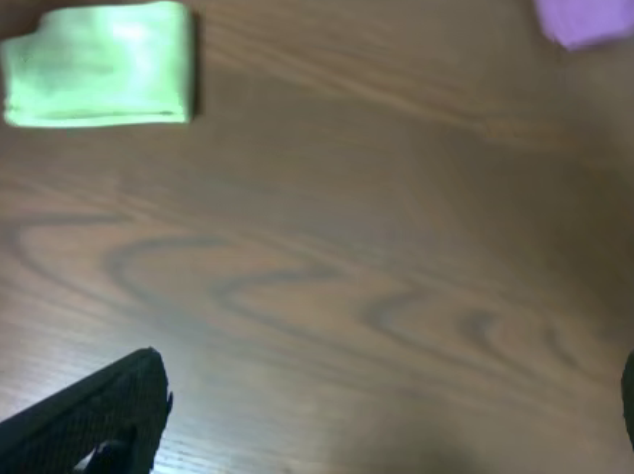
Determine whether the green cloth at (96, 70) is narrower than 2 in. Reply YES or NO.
NO
